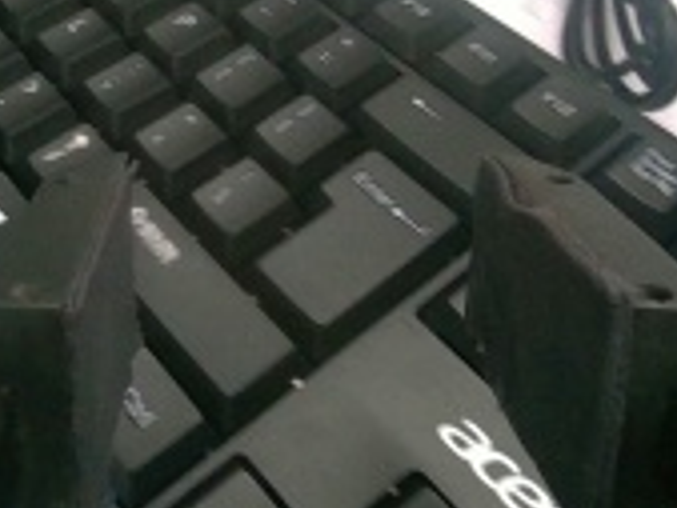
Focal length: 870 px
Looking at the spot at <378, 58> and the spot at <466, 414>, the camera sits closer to the spot at <466, 414>.
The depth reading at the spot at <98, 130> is 7 inches.
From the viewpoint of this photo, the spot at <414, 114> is 7 inches away.
